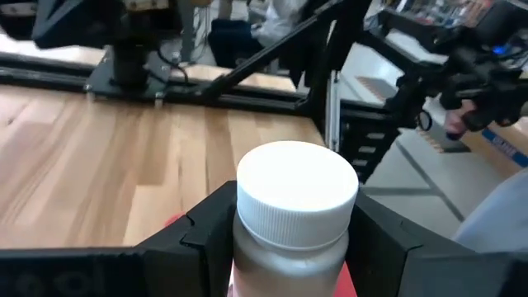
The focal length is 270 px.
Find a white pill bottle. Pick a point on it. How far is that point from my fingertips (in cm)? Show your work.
Where the fingertips would meet: at (290, 197), depth ≈ 11.0 cm
White pill bottle: at (295, 178), depth ≈ 8.0 cm
Forward = object depth - fingertip depth = 8.0 - 11.0 = -3.0 cm
Right of the fingertips ≈ -0.1 cm
Down from the fingertips ≈ -1.1 cm
Total distance = √(forward² + right² + down²) = √((-3.0)² + (-0.1)² + (-1.1)²) = 3.2 cm
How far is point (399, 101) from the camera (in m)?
0.633
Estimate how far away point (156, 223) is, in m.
0.308
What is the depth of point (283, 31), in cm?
175.6
